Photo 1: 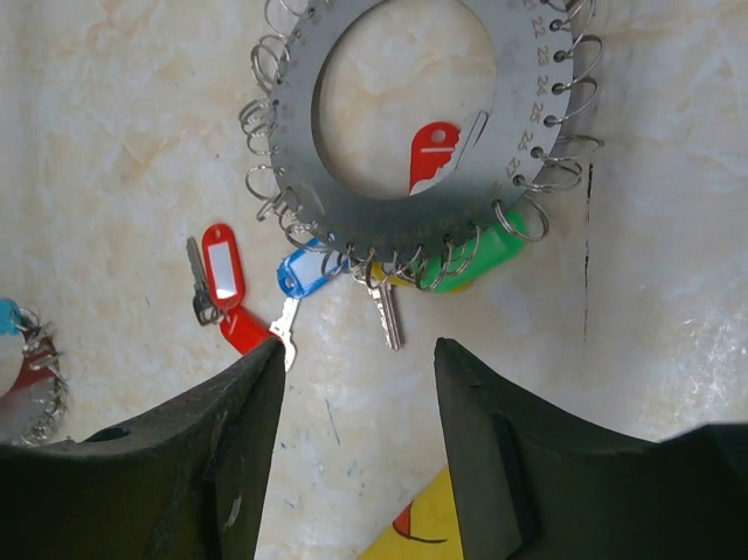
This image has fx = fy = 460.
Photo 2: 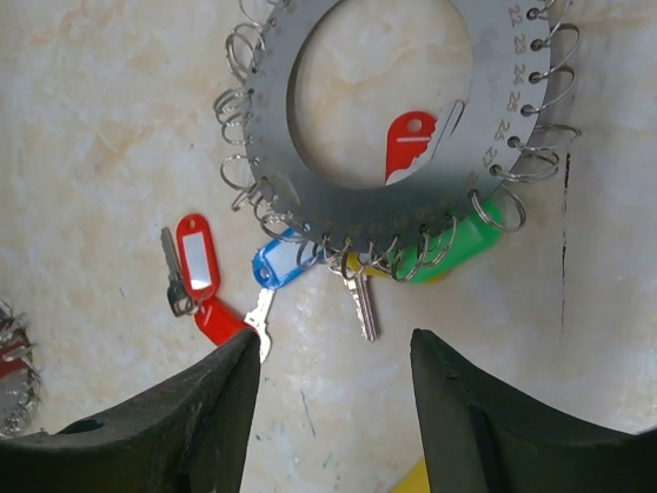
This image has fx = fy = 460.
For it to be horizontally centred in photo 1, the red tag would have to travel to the right.
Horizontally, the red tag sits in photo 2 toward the left.
